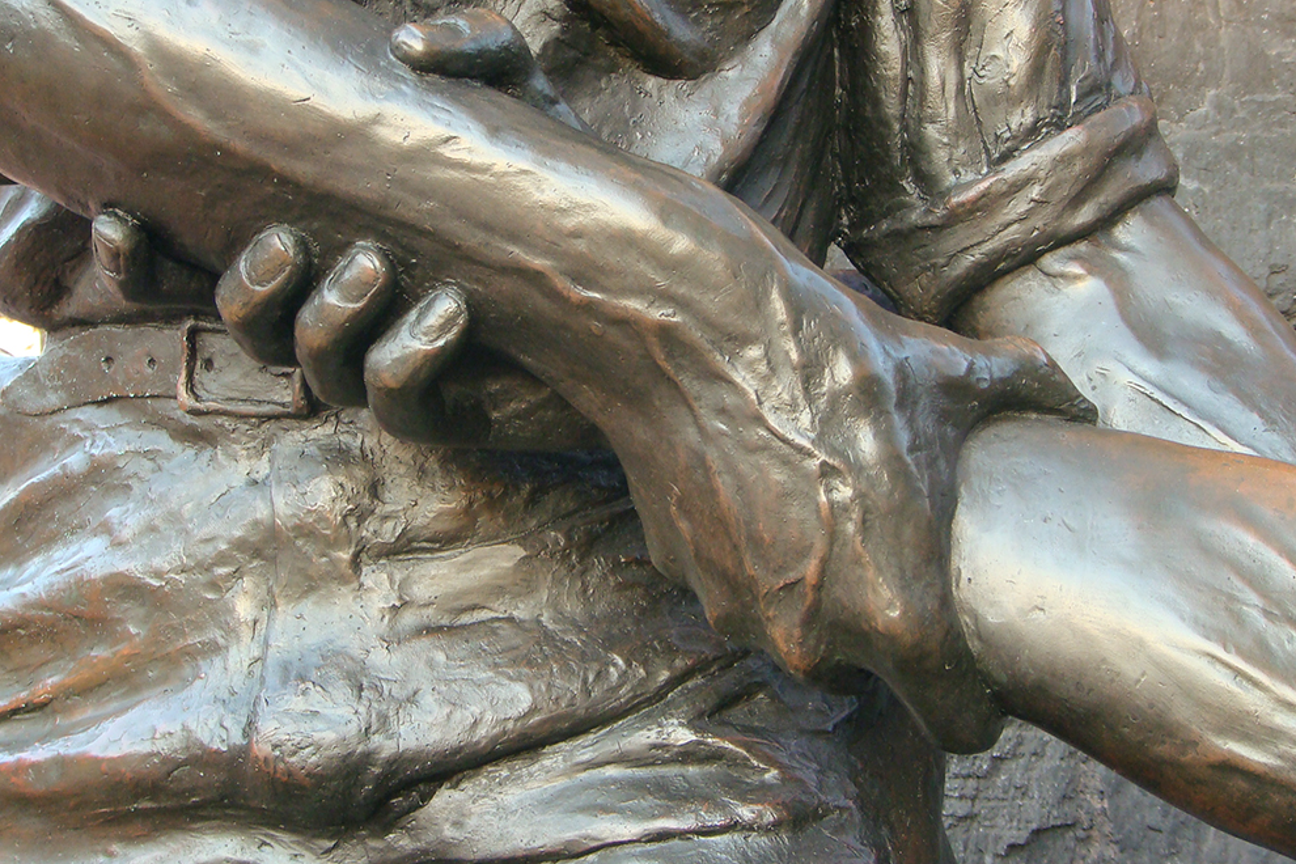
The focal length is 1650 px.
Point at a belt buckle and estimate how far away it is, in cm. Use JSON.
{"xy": [234, 378], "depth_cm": 70.7}
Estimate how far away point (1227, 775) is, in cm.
53.6
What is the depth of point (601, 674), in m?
0.678
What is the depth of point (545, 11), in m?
0.700
